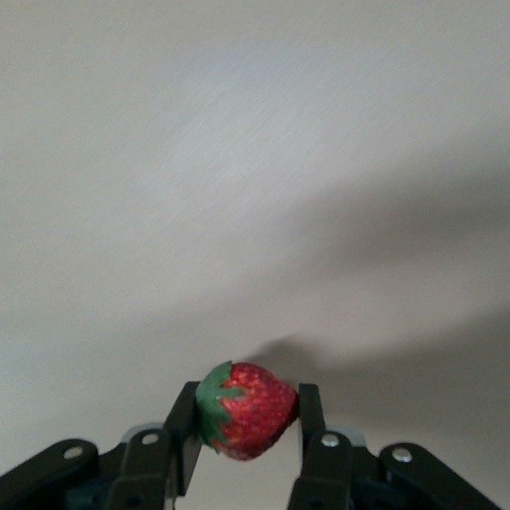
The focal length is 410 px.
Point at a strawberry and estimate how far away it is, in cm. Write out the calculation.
Pixel: (246, 405)
Endpoints: (200, 382), (279, 436)
Size in pixels = sqrt((279 - 200)^2 + (436 - 382)^2) = 96 px
Physical size ≈ 3.1 cm
Distance = focal length * physical size / size in pixels = 410 * 3.1 / 96 = 13.2 cm
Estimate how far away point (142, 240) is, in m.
0.18
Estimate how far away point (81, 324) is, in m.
0.19
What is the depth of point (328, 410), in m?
0.17
